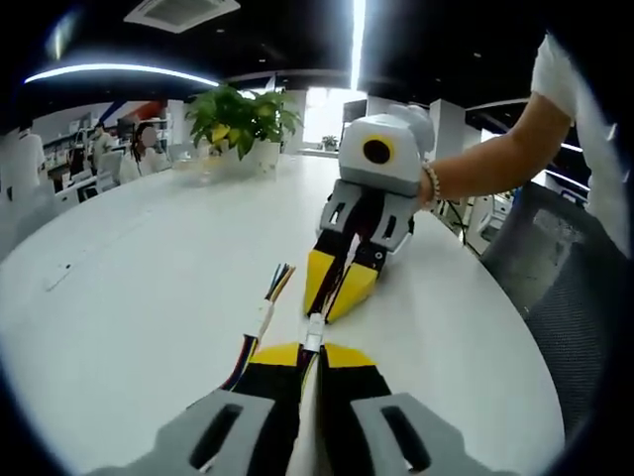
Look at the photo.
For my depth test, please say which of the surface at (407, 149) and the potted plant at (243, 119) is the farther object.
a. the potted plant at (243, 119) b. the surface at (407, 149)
a.
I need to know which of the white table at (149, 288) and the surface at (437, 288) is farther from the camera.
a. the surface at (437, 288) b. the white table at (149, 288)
a.
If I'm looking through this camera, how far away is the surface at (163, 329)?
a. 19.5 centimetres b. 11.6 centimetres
b.
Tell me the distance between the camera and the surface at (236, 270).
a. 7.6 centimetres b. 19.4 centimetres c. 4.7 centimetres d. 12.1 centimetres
b.
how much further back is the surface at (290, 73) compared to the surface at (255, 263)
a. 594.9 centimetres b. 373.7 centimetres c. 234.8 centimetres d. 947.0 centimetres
b.
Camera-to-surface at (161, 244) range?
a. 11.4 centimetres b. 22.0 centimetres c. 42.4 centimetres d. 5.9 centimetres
b.
